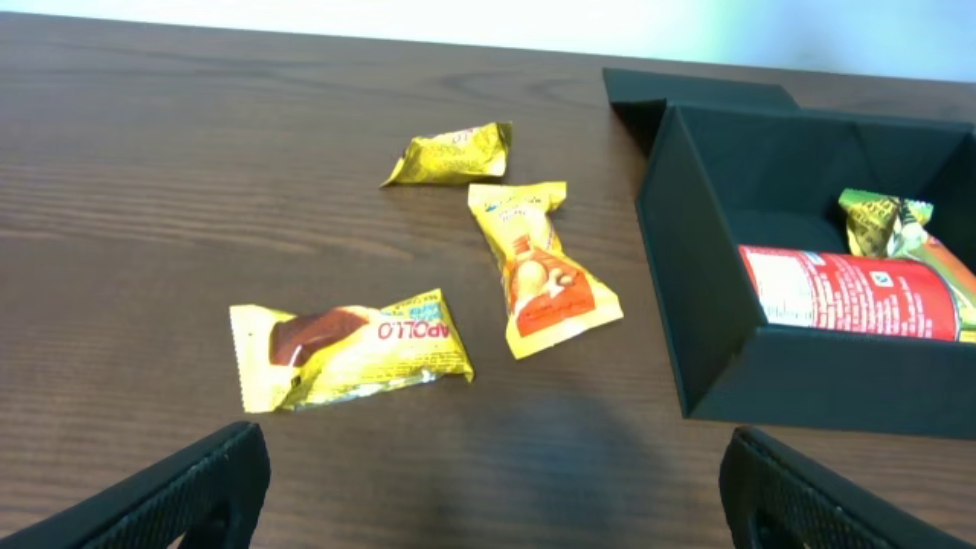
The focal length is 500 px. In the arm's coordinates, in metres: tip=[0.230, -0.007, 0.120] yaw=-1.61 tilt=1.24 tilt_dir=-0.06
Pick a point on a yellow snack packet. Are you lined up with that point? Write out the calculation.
Yellow snack packet: pixel (560, 302)
Where the gripper would land if lowered straight down: below the image
Gap right in the image ≈ 0.046 m
Gap up in the image ≈ 0.140 m
Image right, in the arm's axes = (cos(yaw), sin(yaw)) = (cos(-1.61), sin(-1.61)) = (-0.039, -0.999)
Image up, in the arm's axes = (-sin(yaw), cos(yaw)) = (0.999, -0.039)
Move = gap right · image right + gap up · image up = 0.046 · (-0.039, -0.999) + 0.140 · (0.999, -0.039) = (0.138, -0.051) m
Goal = tip + move = (0.230, -0.007) + (0.138, -0.051) = (0.368, -0.058) m
Distance to move = √(0.138² + (-0.051)²) = 0.147 m
Lined up (within 0.02 m)? 0.147 ≥ 0.02, so no
